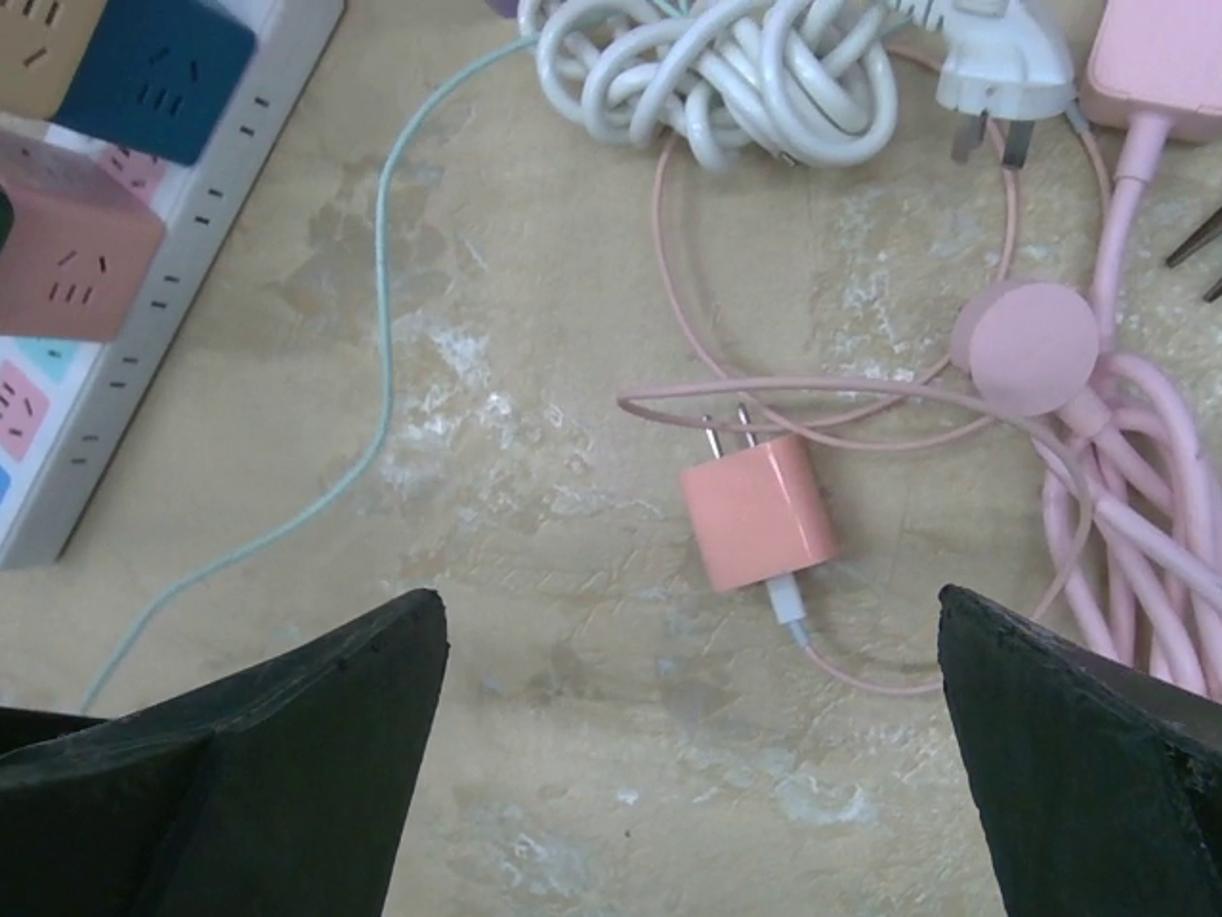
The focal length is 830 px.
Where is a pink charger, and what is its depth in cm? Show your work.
Position in the image: (755, 512)
Edges: (693, 523), (817, 482)
Size in pixels = sqrt((817 - 693)^2 + (523 - 482)^2) = 131 px
Physical size ≈ 4.2 cm
Distance from the camera = focal length * physical size / size in pixels = 830 * 4.2 / 131 = 26.6 cm
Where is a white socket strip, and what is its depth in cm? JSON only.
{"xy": [65, 383], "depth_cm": 34.8}
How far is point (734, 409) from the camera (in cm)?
29.4
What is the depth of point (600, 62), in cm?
26.1
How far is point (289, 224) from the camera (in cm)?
34.7
